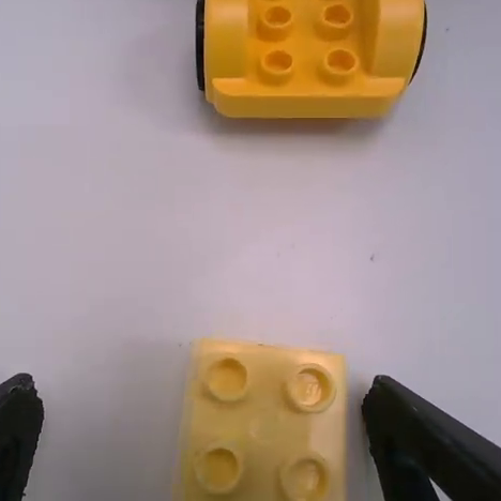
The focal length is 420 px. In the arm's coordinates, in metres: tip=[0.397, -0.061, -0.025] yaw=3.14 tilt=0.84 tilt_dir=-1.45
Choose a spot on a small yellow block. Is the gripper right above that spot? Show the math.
Small yellow block: at (264, 421)
Spot straight below the gripper: (200, 399)
Offset right in the picture: about 0.014 m
Offset up in the picture: about -0.005 m
Picture right, in the arm's axes = (cos(yaw), sin(yaw)) = (cos(3.14), sin(3.14)) = (-1.000, 0.002)
Picture up, in the arm's axes = (-sin(yaw), cos(yaw)) = (-0.002, -1.000)
Move = offset right * picture right + offset up * picture up = 0.014 * (-1.000, 0.002) + (-0.005) * (-0.002, -1.000) = (-0.014, 0.005) m
Target = tip + move = (0.397, -0.061) + (-0.014, 0.005) = (0.383, -0.056) m
Distance to move = sqrt((-0.014)^2 + 0.005^2) = 0.015 m
Lined up (within 0.02 m)? 0.015 < 0.02, so yes
